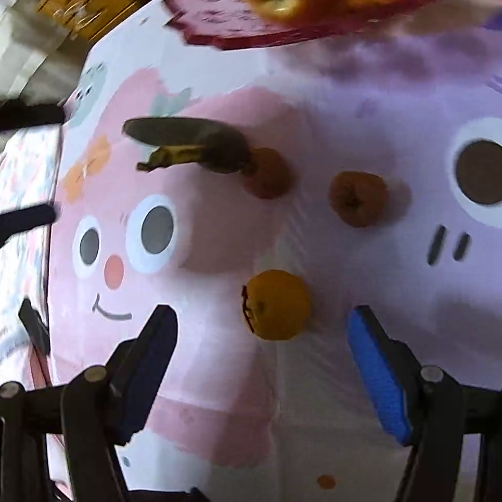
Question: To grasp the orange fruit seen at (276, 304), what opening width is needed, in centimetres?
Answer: 3.7 cm

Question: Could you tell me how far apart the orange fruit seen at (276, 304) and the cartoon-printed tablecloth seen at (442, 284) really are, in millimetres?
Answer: 92 mm

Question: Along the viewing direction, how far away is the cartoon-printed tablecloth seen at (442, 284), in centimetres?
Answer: 15.2 cm

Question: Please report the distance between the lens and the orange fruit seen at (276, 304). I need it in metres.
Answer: 0.160 m

